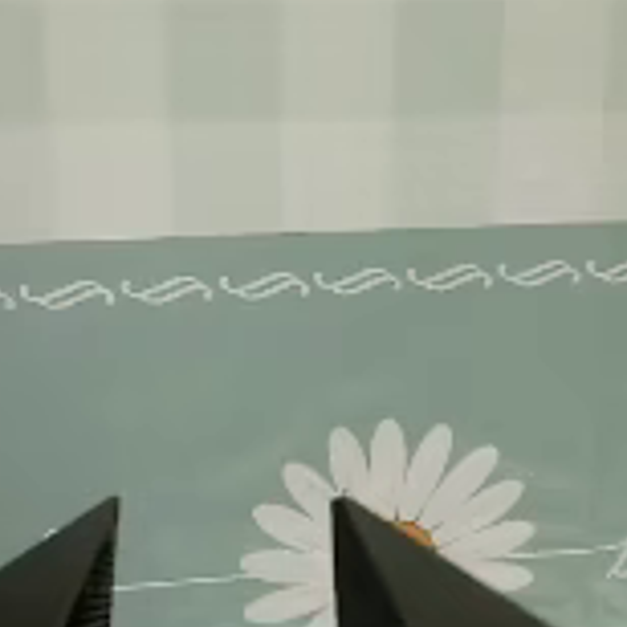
What's the distance between the spot at pixel 287,50 and the spot at pixel 498,10 (millimeters)?
Answer:
79 mm
Which is farther away in this picture, the spot at pixel 413,128 or the spot at pixel 368,519?
Answer:
My answer is the spot at pixel 413,128.
How far is the spot at pixel 368,519 away from the spot at pixel 209,445 (millimeters)?
Answer:
~178 mm
